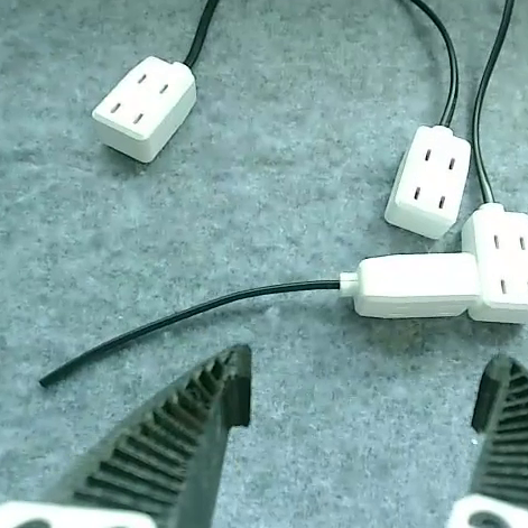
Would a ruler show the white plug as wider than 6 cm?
No.
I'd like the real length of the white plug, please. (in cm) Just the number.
5.6
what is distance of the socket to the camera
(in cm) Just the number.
21.8
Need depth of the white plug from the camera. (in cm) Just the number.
20.7
